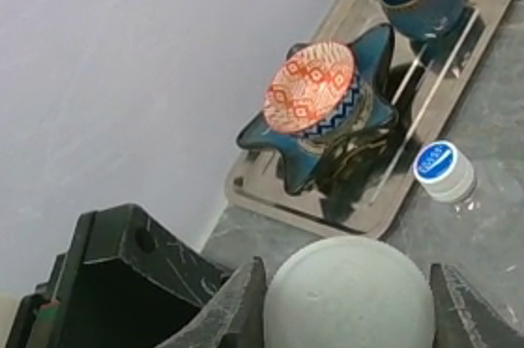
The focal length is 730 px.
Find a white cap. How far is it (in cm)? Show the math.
Location: (444, 173)
Edges: (421, 149), (467, 195)
Size in the image = √((467 - 421)² + (195 - 149)²) = 65 px
Real size ≈ 3.9 cm
Distance = focal length · real size / size in the image = 730 · 3.9 / 65 = 43.8 cm
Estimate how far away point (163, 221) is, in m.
0.883
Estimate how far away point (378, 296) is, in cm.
13.2
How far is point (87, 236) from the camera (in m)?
0.205
